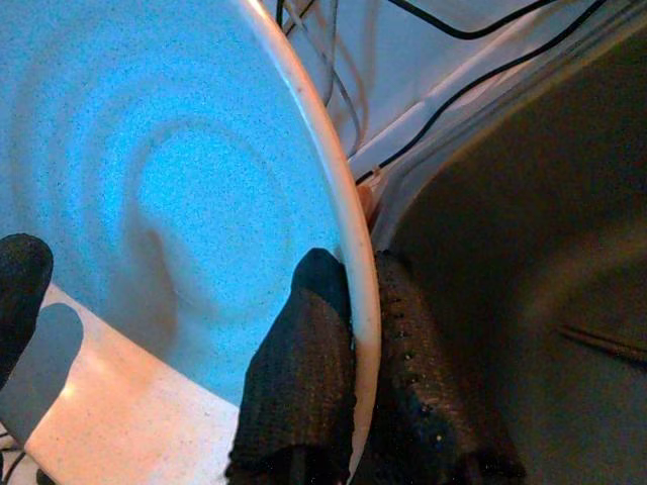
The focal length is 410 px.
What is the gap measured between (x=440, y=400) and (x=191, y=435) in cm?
11.0

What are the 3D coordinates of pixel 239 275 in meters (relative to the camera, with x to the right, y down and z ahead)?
(-0.028, 0.012, 0.134)

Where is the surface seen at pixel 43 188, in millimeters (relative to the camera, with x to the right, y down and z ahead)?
(-102, -18, 147)

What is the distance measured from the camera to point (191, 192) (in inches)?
5.22

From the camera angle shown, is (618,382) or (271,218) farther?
(618,382)

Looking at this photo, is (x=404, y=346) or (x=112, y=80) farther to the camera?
(x=112, y=80)

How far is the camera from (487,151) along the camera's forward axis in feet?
1.227

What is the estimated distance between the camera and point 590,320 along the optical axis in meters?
0.357

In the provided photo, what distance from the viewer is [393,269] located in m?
0.078

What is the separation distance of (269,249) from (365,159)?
436 millimetres

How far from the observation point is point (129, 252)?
153 mm

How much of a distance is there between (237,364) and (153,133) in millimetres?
81

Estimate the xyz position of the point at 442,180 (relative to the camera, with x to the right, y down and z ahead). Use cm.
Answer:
(11.4, -5.5, 38.4)

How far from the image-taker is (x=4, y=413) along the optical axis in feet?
0.468

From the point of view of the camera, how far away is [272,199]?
115mm

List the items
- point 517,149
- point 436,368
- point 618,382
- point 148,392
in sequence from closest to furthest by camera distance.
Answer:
point 436,368 < point 148,392 < point 618,382 < point 517,149

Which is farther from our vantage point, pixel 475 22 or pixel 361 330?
pixel 475 22

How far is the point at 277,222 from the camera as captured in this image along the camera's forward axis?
11.7 centimetres

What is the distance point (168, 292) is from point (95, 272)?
0.102 feet

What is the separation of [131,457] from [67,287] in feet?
0.226

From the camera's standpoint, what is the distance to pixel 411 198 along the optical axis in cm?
38.2

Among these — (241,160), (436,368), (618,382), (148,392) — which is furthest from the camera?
(618,382)

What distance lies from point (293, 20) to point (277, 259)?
402 millimetres
